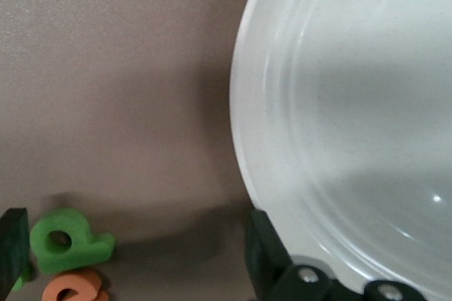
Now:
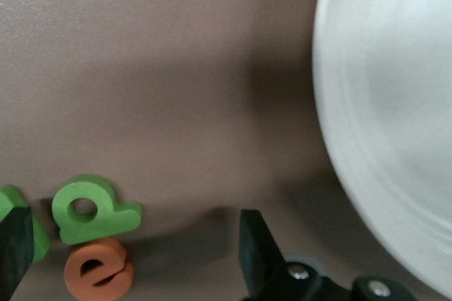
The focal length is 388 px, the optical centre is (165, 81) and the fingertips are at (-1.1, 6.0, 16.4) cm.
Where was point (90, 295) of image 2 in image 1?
out of view
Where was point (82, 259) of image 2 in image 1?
[58, 288]
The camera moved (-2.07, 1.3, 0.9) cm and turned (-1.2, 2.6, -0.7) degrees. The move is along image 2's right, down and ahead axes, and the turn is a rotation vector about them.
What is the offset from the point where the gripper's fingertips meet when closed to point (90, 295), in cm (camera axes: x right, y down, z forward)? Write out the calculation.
In image 1: out of view, so can't triangulate
Depth ~ 15.4 cm
Right of the camera = (x - centre x) * depth / focal length = (90 - 165) * 15.4 / 388 = -3.0 cm
Down from the camera = (y - centre y) * depth / focal length = (295 - 81) * 15.4 / 388 = 8.5 cm
Offset = (right, down, depth) - fingertips = (-3.0, 8.5, 15.4) - (-1.1, 6.0, 16.4) = (-1.9, 2.5, -1.0) cm
Between the fingers? no
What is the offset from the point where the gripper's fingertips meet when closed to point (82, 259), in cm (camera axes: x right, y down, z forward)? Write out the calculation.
In image 1: (58, 288)
Lens distortion: small
Corrected for the turn = (58, 288) rotated by (1.2, -2.6, 0.7) degrees = (38, 279)
Parallax in x = 38 - 82 = -44 px
Pixels from centre = 38 - 165 = -127 px
Depth = (focal length * move right - pixels from centre * move ahead) / parallax = (388 * (-2.07) - (-127) * 0.9) / (-44) = (-803.16 - (-114.3)) / (-44) = -688.86 / (-44) = 15.7 cm
Right of the camera = (x - centre x) * depth / focal length = (82 - 165) * 15.7 / 388 = -3.4 cm
Down from the camera = (y - centre y) * depth / focal length = (259 - 81) * 15.7 / 388 = 7.2 cm
Offset = (right, down, depth) - fingertips = (-3.4, 7.2, 15.7) - (-1.1, 6.0, 16.4) = (-2.3, 1.2, -0.7) cm
Between the fingers? maybe
